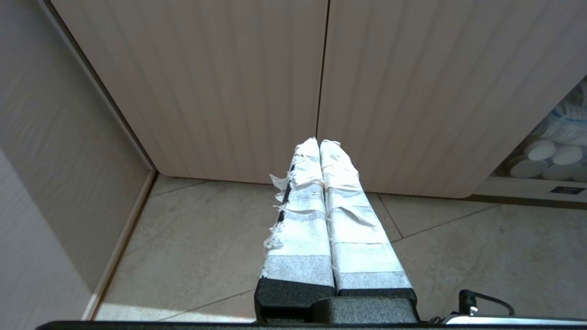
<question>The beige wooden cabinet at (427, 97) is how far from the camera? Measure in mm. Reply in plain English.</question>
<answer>Estimated at 545 millimetres.</answer>
